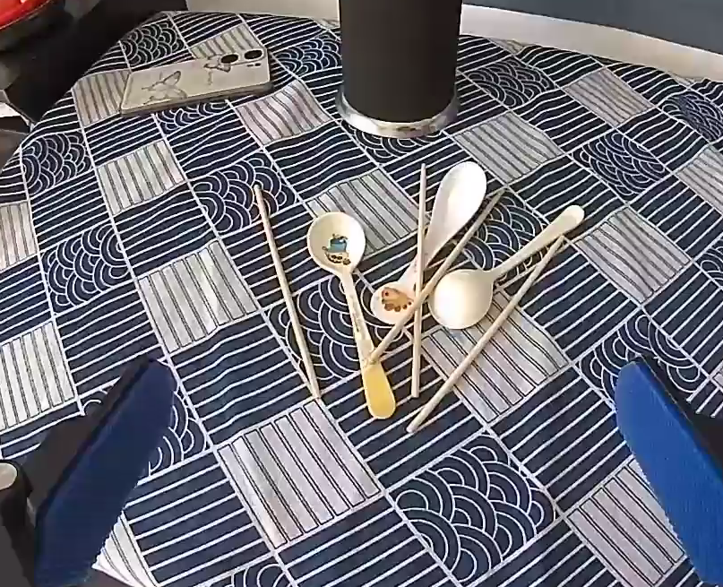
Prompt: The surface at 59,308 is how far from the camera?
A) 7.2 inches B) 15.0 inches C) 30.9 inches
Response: B) 15.0 inches

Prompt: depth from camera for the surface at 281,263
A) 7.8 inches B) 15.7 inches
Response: B) 15.7 inches

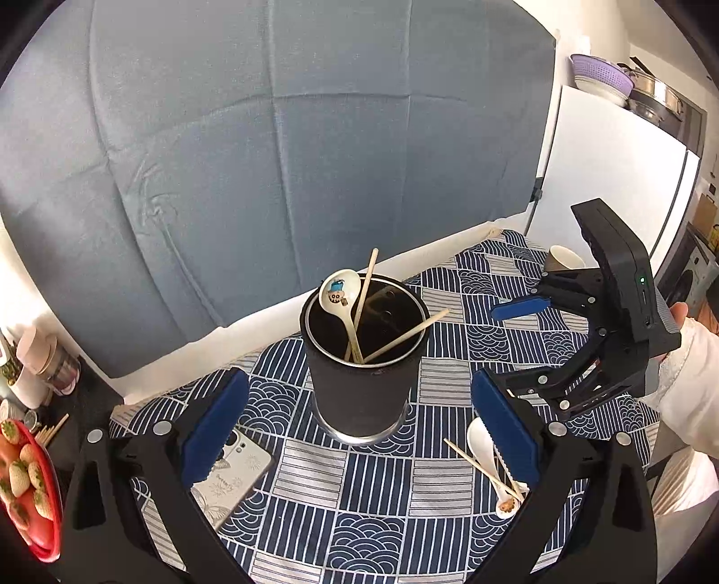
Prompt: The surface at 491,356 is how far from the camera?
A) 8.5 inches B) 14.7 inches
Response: B) 14.7 inches

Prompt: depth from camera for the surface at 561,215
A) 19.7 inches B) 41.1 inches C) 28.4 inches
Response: C) 28.4 inches

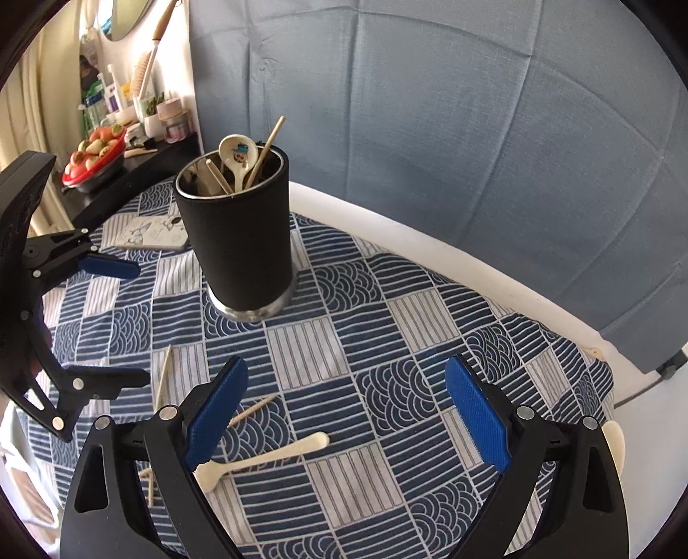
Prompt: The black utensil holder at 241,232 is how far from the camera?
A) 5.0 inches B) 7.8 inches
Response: B) 7.8 inches

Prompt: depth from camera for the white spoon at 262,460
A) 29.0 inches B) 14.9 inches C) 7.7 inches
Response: C) 7.7 inches

